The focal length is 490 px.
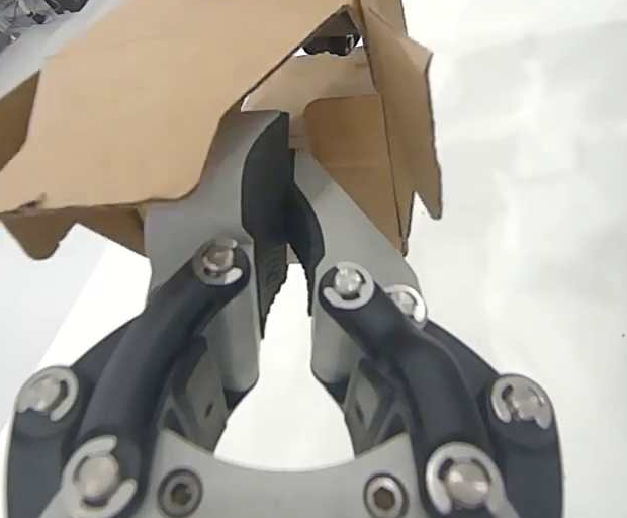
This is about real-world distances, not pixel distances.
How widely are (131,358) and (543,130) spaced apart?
42.4 cm

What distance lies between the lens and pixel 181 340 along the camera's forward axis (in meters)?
0.079

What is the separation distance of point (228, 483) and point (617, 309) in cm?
34.3

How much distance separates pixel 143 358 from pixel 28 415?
18 millimetres

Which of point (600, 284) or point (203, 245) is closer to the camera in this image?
point (203, 245)

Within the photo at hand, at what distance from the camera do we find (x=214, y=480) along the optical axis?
67 millimetres

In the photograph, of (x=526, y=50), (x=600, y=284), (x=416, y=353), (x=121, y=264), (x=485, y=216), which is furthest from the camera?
(x=121, y=264)

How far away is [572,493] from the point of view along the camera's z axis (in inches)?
12.07

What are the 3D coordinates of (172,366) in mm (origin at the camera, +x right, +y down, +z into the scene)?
(-21, 16, 76)

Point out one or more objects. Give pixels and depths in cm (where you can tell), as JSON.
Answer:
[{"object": "carton", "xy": [157, 95]}, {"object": "table", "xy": [609, 123], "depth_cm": 39.1}]

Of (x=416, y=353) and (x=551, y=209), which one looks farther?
(x=551, y=209)

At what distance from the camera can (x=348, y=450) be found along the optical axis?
1.200ft

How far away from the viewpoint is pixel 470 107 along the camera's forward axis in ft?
1.475

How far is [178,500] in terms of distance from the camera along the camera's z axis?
6.8 cm

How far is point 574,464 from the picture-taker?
1.025 feet

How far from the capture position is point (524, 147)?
411 mm

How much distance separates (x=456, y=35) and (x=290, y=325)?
1.141 feet

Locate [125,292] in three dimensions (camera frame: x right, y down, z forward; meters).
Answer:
(-0.196, 0.036, 0.509)
